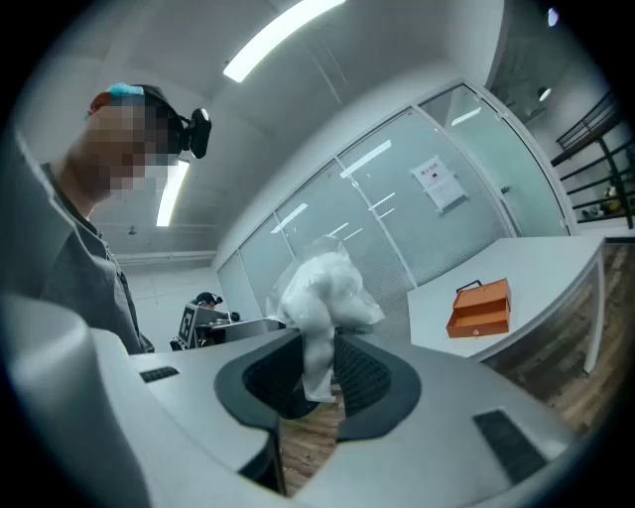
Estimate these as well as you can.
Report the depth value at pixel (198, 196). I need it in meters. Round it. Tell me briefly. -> 2.4 m.
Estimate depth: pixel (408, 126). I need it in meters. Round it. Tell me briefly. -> 1.2 m or so.
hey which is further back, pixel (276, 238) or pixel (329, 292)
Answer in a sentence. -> Pixel (276, 238), it's more distant.
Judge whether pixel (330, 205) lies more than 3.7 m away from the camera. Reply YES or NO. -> NO
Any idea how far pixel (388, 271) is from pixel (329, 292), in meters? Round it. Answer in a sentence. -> I'd say 1.4 m.
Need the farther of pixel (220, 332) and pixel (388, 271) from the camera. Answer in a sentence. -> I'd go with pixel (388, 271).
